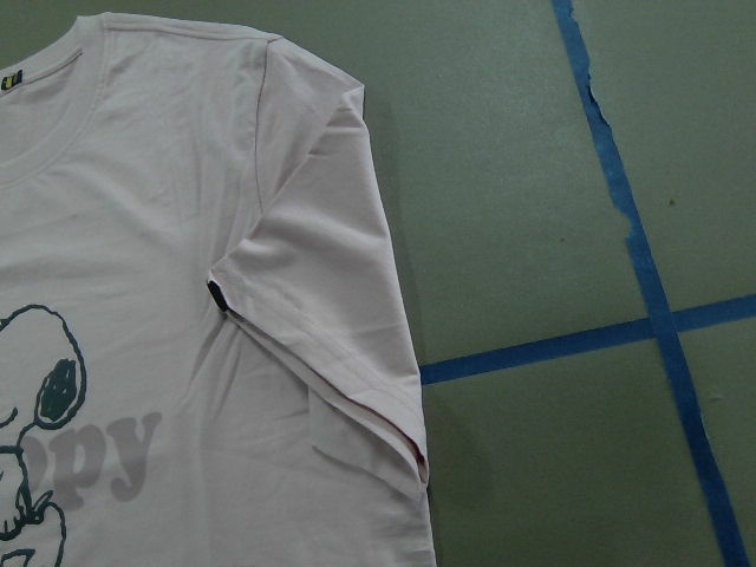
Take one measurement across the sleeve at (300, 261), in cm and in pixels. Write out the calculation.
Physical span ≈ 23.1 cm
Endpoints: (264, 77), (339, 459)
Span in the image = √((339 − 264)² + (459 − 77)²) = 389 px
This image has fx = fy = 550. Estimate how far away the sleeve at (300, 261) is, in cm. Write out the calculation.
Distance from the camera = focal length × physical span / span in the image = 550 × 23.1 / 389 = 32.7 cm
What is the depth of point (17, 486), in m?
0.32
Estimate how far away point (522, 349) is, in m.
0.27
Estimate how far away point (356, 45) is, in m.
0.33
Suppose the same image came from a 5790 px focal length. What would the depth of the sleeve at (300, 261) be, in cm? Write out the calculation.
Distance from the camera = focal length × physical span / span in the image = 5790 × 23.1 / 389 = 343.8 cm
